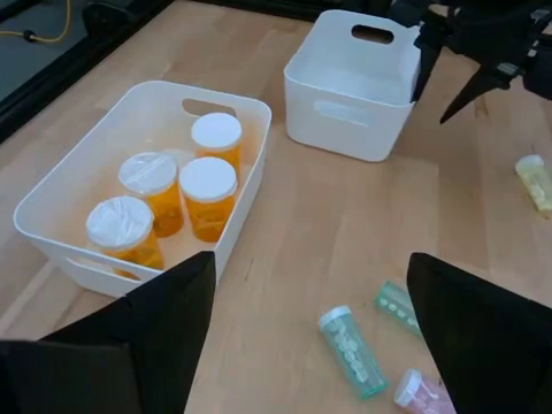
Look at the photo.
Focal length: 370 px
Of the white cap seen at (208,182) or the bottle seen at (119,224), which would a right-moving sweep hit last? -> The white cap.
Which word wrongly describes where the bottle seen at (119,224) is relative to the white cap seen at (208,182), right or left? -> Right.
